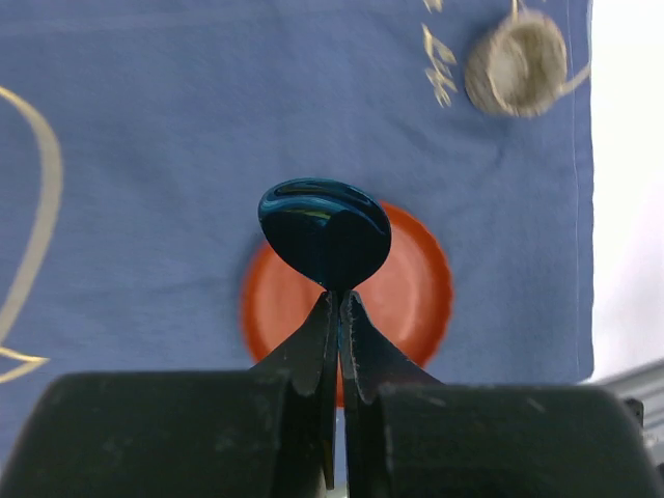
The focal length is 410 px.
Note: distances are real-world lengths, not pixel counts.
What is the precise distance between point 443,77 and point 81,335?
0.332m

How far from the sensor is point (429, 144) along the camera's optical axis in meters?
0.328

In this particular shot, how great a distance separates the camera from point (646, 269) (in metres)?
0.438

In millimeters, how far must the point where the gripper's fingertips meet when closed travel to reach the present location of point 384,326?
209

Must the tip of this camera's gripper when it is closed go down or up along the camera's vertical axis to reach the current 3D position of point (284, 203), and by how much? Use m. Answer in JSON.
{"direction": "up", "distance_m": 0.033}

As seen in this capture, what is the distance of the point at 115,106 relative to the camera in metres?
0.258

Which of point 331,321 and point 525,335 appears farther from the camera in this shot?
point 525,335

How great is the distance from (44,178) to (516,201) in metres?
0.366

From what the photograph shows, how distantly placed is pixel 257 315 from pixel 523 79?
0.948 feet

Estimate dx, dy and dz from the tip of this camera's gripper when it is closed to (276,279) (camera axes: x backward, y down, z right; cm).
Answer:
(-16.5, 0.4, -4.8)

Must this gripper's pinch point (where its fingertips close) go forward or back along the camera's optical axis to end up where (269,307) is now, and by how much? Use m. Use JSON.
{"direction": "forward", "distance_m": 0.168}

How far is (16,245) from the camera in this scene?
25.9cm

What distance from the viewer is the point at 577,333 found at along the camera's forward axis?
42.4cm

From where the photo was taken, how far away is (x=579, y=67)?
1.165 feet

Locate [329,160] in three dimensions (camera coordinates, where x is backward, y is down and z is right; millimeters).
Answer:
(-307, -68, -6)

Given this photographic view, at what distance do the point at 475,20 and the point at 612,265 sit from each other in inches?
11.26

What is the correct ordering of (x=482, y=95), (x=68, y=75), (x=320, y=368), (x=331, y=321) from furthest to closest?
(x=482, y=95)
(x=68, y=75)
(x=331, y=321)
(x=320, y=368)

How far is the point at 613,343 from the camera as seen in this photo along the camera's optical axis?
44.9 centimetres

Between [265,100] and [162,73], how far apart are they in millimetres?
68

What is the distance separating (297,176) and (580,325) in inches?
13.28

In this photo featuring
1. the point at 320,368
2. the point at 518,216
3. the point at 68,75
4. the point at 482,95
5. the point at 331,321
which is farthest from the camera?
the point at 518,216

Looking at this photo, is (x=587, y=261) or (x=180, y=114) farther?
(x=587, y=261)

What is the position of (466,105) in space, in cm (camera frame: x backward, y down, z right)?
(-33.0, -11.8, 10.6)

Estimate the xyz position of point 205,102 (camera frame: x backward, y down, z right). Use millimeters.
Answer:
(-274, -100, -89)

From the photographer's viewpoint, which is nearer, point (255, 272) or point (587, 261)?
point (255, 272)

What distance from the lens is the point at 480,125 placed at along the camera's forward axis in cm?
33.8

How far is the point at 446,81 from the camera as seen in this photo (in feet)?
1.053
